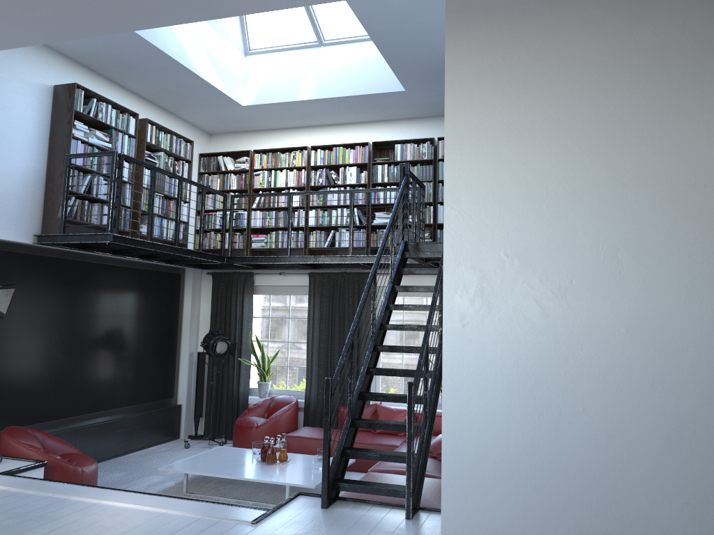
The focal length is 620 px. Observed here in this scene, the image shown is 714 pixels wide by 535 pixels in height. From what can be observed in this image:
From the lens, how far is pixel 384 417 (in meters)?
7.53

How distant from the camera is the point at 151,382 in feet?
27.2

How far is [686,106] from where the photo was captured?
127 inches

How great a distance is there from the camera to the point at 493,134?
3511 millimetres

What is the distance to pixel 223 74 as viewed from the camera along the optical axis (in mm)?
7756

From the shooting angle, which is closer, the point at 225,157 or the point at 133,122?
the point at 133,122

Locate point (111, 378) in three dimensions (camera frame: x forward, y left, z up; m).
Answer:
(7.55, 3.00, -1.66)

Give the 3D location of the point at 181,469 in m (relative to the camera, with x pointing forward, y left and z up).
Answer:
(6.04, 1.72, -2.22)

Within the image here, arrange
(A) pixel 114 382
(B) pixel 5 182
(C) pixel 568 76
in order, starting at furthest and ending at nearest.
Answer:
1. (A) pixel 114 382
2. (B) pixel 5 182
3. (C) pixel 568 76

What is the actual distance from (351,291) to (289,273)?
962 millimetres

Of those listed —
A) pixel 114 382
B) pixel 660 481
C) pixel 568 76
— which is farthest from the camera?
pixel 114 382

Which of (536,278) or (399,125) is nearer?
(536,278)

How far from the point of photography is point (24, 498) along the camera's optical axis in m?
4.05

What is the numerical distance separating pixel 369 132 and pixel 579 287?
5843mm

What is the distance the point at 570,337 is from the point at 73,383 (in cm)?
580

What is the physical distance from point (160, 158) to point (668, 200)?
249 inches

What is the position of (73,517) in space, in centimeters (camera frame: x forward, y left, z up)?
(371, 170, -165)

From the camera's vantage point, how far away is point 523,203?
11.2 ft

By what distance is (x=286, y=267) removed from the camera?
8818 millimetres

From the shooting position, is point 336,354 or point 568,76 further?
point 336,354

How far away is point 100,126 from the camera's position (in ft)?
23.1

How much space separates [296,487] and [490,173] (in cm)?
434

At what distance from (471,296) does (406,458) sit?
3.89ft
